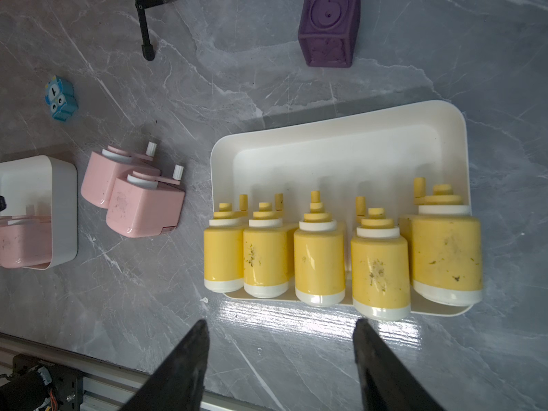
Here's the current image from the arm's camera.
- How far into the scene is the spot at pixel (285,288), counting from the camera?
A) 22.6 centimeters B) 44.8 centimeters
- A)
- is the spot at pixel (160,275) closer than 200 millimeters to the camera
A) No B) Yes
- A)
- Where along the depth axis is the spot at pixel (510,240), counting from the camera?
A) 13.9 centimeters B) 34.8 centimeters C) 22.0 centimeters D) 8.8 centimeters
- C)
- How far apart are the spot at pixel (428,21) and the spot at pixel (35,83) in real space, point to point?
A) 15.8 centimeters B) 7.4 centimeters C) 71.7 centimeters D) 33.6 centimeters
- C)
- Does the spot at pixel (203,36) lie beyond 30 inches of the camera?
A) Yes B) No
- B)
